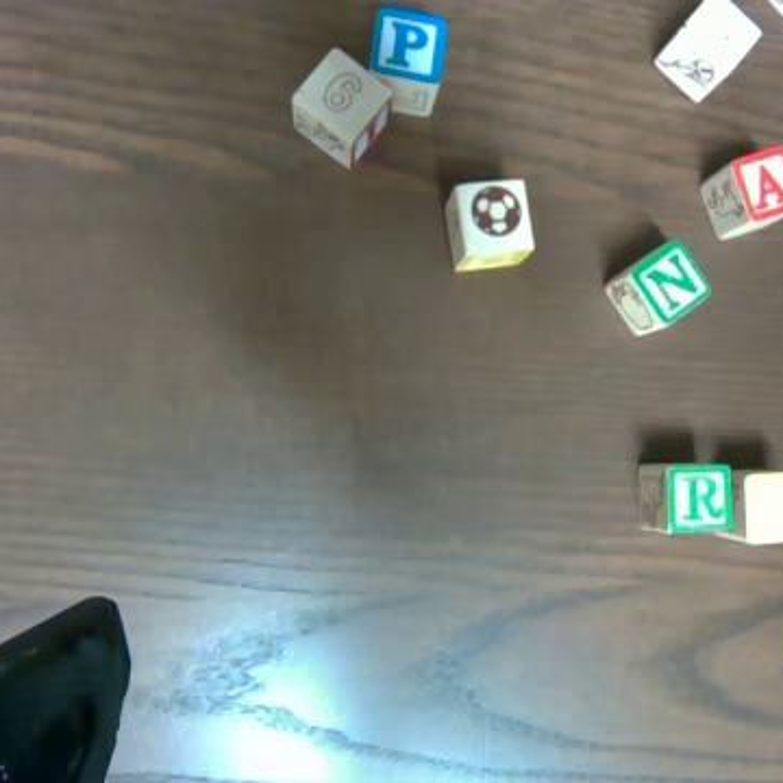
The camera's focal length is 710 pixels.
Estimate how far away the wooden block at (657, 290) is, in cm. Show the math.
Real size ≈ 3.9 cm
Edge pixels: (620, 315), (696, 265)
Size in the image = √((696 - 620)² + (315 - 265)²) = 91 px
Distance = focal length · real size / size in the image = 710 · 3.9 / 91 = 30.4 cm
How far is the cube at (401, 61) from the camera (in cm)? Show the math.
Real size ≈ 3.0 cm
Edge pixels: (372, 57), (443, 67)
Size in the image = √((443 - 372)² + (67 - 57)²) = 72 px
Distance = focal length · real size / size in the image = 710 · 3.0 / 72 = 29.6 cm
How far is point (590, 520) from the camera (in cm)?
32.4
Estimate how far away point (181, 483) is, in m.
0.30
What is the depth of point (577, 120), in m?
0.34
